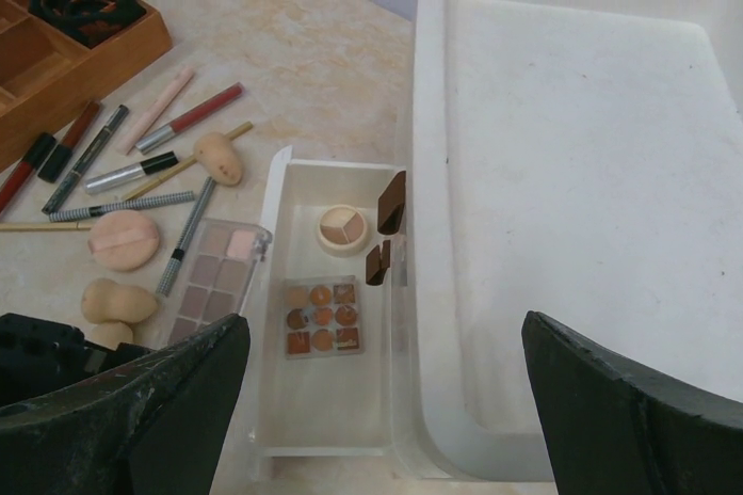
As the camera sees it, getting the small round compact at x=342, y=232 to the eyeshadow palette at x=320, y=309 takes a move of 1.7 cm to the left, 7.1 cm down and 2.9 cm back.
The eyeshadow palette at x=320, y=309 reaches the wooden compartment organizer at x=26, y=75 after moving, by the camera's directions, 33.8 cm to the left, 24.6 cm up and 8.8 cm forward.
